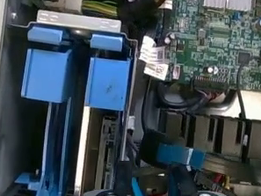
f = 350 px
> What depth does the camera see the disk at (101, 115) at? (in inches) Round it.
Its depth is about 8 in.
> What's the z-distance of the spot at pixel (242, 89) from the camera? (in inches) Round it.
About 13 in.
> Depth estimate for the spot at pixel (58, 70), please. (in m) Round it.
It's about 0.18 m away.
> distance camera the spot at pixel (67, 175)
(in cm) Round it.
Maybe 24 cm.
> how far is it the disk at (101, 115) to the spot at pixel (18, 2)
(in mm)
Approximately 78 mm.
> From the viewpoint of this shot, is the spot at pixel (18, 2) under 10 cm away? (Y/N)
N.
